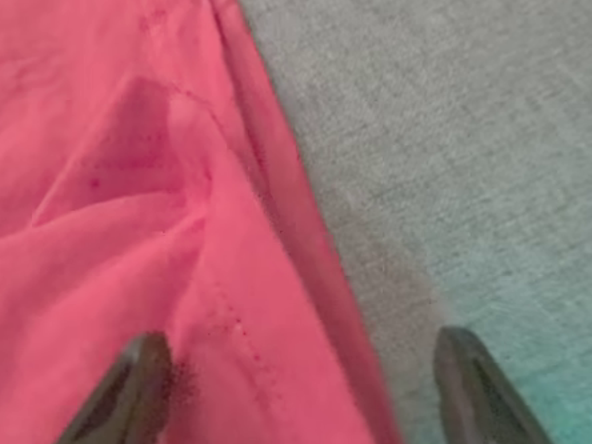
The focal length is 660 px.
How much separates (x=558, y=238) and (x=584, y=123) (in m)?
0.024

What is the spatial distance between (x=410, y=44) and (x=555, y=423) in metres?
0.081

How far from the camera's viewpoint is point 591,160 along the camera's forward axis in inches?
4.57

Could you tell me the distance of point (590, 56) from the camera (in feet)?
0.420

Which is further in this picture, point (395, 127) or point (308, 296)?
point (395, 127)

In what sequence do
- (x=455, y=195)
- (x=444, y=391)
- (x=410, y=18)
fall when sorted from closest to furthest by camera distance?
(x=444, y=391) → (x=455, y=195) → (x=410, y=18)

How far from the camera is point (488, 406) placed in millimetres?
87

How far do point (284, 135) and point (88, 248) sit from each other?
4.3 cm

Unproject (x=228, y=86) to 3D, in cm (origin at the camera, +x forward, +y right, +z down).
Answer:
(13.8, -1.4, -2.7)

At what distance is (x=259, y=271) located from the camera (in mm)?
108

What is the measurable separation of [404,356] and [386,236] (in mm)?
23

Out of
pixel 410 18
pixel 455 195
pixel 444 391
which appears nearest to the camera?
pixel 444 391

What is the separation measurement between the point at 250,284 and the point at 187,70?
59mm

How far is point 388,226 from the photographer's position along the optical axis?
0.118 metres

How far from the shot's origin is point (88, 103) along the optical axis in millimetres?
147

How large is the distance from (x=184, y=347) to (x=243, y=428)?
0.017 metres

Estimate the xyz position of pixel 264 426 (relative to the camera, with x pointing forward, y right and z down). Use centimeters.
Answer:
(9.7, -0.5, 3.1)

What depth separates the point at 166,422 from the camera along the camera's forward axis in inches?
3.88

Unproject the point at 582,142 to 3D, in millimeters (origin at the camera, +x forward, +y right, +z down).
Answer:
(119, 51, -14)

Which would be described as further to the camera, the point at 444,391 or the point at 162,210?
the point at 162,210

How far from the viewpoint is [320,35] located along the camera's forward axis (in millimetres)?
148

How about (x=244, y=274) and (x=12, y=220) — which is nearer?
(x=244, y=274)

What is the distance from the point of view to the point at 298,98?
0.140m
